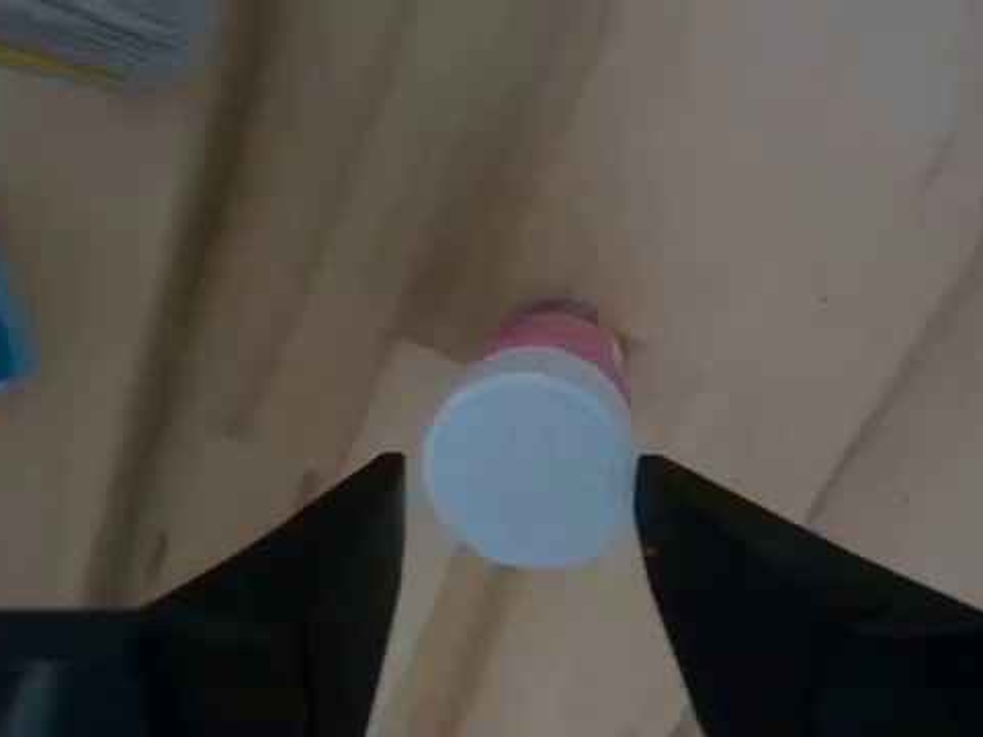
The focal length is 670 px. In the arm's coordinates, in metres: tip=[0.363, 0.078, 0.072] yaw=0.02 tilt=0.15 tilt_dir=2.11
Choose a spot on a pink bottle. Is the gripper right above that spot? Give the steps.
Pink bottle: pixel (533, 455)
Where the gripper would land: (532, 492)
Error right in the image ≈ 0.000 m
Error up in the image ≈ 0.008 m
Image right, in the arm's axes = (cos(yaw), sin(yaw)) = (cos(0.02), sin(0.02)) = (1.000, 0.020)
Image up, in the arm's axes = (-sin(yaw), cos(yaw)) = (-0.020, 1.000)
Move = error right × image right + error up × image up = 0.000 × (1.000, 0.020) + 0.008 × (-0.020, 1.000) = (0.000, 0.008) m
New position = tip + move = (0.363, 0.078) + (0.000, 0.008) = (0.363, 0.086) m
Distance to move = √(0.000² + 0.008²) = 0.008 m
Lined up (within 0.02 m)? 0.008 < 0.02, so yes
